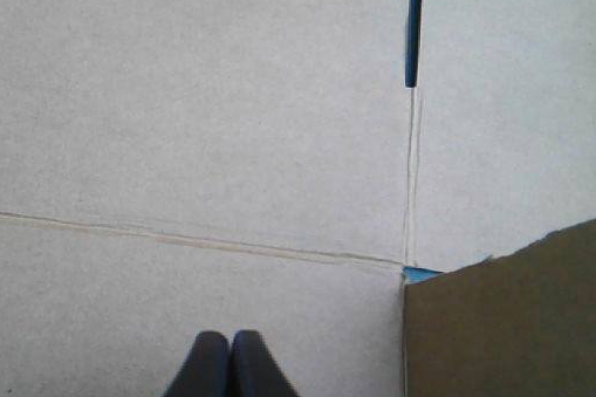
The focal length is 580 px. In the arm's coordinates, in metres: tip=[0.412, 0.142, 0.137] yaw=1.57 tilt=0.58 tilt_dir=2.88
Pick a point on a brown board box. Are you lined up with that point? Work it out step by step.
Brown board box: pixel (500, 330)
Spot straight below the gripper: (193, 361)
Gap right in the picture: about 0.069 m
Gap up in the picture: about 0.011 m
Picture right, in the arm's axes = (cos(yaw), sin(yaw)) = (cos(1.57), sin(1.57)) = (0.001, 1.000)
Picture up, in the arm's axes = (-sin(yaw), cos(yaw)) = (-1.000, 0.001)
Move = gap right * picture right + gap up * picture up = 0.069 * (0.001, 1.000) + 0.011 * (-1.000, 0.001) = (-0.011, 0.069) m
New position = tip + move = (0.412, 0.142) + (-0.011, 0.069) = (0.401, 0.211) m
Distance to move = sqrt((-0.011)^2 + 0.069^2) = 0.070 m
Lined up (within 0.02 m)? 0.070 >= 0.02, so no
